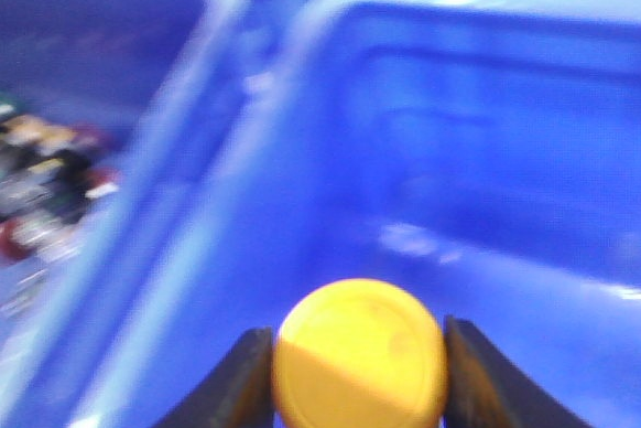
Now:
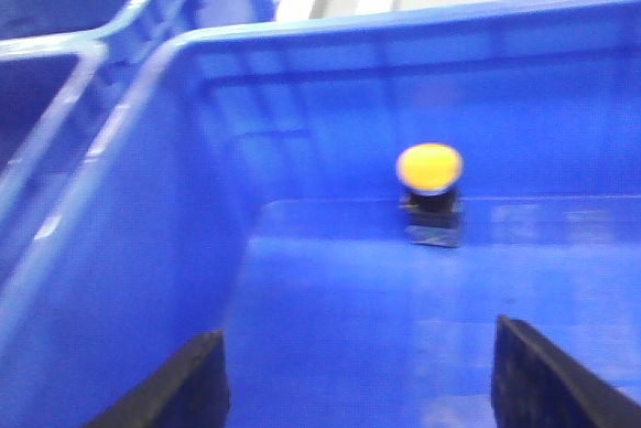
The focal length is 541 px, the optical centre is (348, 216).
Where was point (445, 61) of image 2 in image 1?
out of view
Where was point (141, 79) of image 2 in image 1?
[285, 55]
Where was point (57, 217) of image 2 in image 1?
[172, 280]
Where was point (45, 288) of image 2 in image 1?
[155, 386]
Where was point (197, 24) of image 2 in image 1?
out of view
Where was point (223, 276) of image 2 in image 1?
hidden
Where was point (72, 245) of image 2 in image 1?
[188, 321]
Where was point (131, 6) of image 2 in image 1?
out of view
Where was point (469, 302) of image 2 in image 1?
out of view
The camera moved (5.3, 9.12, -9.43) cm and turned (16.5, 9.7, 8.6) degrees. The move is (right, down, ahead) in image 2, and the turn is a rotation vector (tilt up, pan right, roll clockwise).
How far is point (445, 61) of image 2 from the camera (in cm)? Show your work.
In image 1: out of view, so can't triangulate
Depth ≈ 33.4 cm
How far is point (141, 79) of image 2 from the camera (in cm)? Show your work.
In image 1: (285, 55)
Lens distortion: small
Without the rotation = (285, 55) rotated by (-16.5, -9.7, -8.6) degrees = (182, 230)
Shift in y = 230 - 79 = 151 px
Pixels from centre = 230 - 216 = 14 px
Depth = (focal length × move down - pixels from centre × move ahead) / shift = (541 × 9.12 - 14 × (-9.43)) / 151 = (4933.92 - (-132.02)) / 151 = 5065.94 / 151 = 33.5 cm
